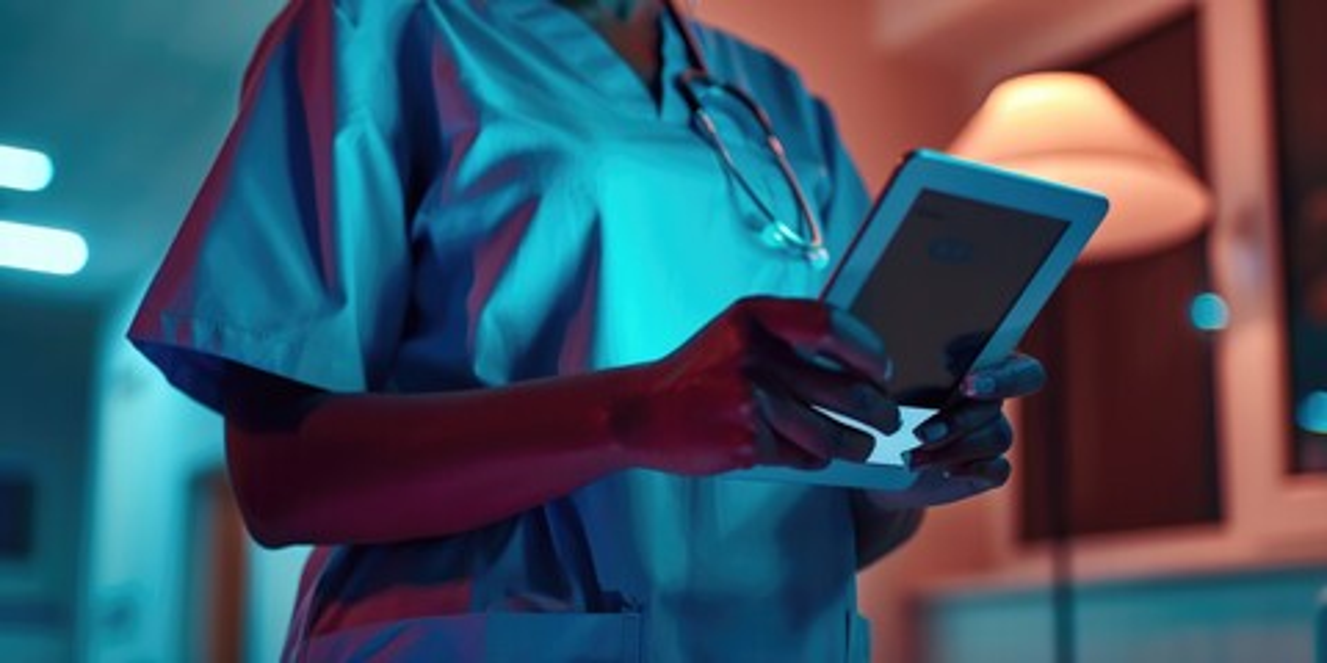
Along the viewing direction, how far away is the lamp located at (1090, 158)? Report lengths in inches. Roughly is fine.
127
